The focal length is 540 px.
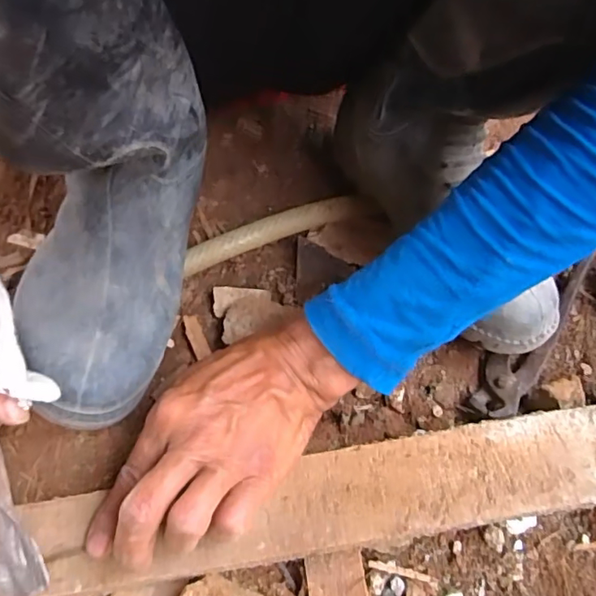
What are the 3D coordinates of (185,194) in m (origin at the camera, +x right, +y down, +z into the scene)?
(-0.077, -0.069, 0.380)

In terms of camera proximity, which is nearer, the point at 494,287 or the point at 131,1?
the point at 131,1

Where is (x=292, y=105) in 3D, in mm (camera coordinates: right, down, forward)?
(-5, -177, 529)

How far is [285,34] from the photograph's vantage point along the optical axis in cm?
34.9

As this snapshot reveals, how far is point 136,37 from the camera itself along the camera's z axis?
0.864 feet

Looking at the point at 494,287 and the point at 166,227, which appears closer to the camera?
the point at 494,287

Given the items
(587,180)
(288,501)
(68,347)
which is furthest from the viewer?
(68,347)

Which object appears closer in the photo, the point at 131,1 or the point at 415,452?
the point at 131,1

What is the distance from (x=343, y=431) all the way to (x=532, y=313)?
0.147 m

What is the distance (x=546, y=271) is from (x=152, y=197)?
24.1cm

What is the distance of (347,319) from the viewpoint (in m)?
0.300

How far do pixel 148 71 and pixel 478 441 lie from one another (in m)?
0.276

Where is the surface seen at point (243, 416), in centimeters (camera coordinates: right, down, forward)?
(-3.0, 6.6, 28.9)

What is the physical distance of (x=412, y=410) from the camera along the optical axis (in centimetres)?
37.5

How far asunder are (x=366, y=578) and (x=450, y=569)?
55 mm

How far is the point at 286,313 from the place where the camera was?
39.0 cm

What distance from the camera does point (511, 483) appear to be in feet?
1.023

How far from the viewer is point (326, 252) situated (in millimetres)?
443

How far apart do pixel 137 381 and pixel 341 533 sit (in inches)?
6.25

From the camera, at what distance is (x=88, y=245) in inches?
13.87

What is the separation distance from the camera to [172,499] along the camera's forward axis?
26.2cm

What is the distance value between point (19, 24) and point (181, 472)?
0.664 ft

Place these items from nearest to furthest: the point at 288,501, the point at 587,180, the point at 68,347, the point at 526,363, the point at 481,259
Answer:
the point at 587,180, the point at 481,259, the point at 288,501, the point at 68,347, the point at 526,363
